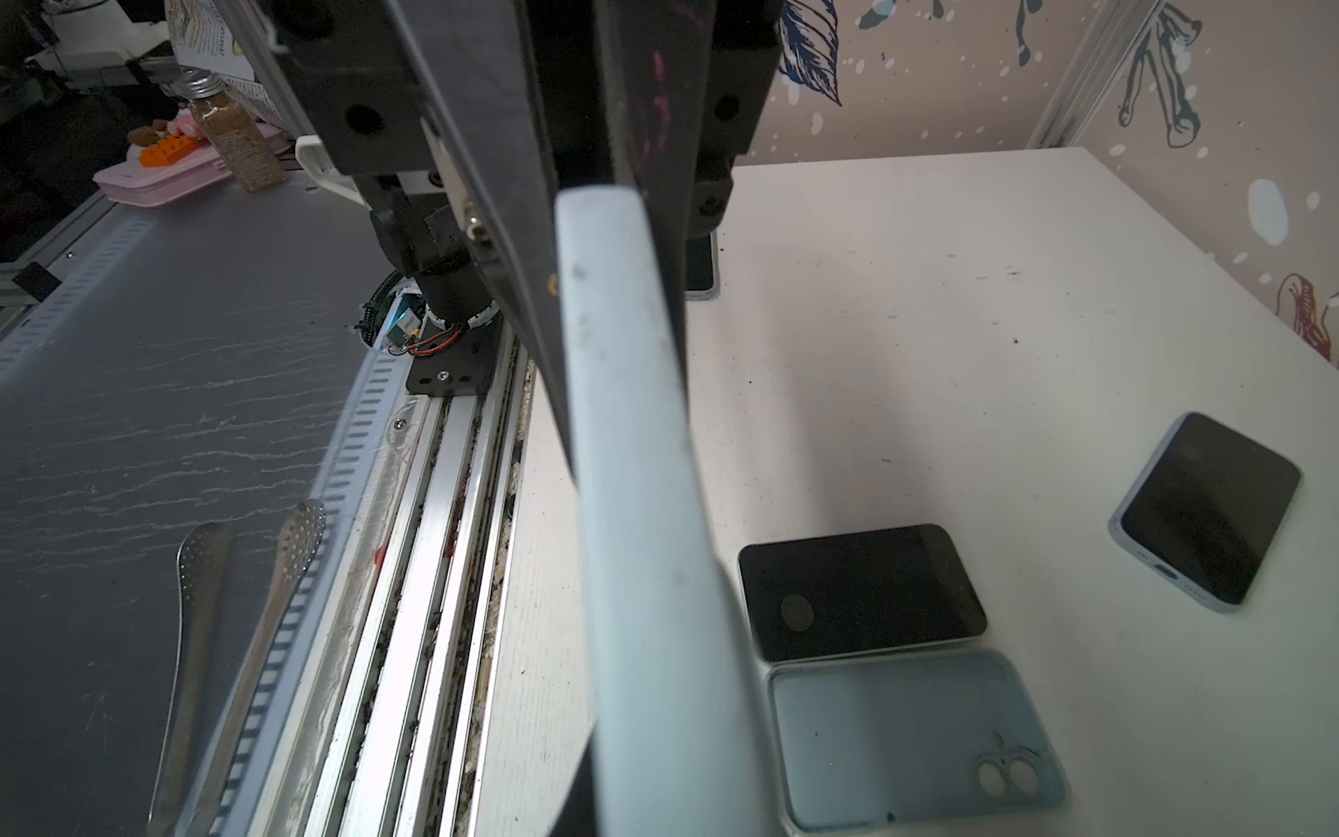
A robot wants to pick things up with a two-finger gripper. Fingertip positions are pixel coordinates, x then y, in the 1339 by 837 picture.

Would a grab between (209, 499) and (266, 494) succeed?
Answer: No

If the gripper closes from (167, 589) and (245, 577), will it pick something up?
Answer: Yes

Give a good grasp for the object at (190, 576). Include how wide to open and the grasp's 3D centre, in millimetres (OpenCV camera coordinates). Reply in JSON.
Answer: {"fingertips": [[174, 571], [251, 558]], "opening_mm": 50, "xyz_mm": [-313, 99, 323]}

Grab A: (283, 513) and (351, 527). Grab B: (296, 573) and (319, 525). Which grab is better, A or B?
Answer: A

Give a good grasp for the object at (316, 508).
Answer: [[262, 559], [329, 579]]

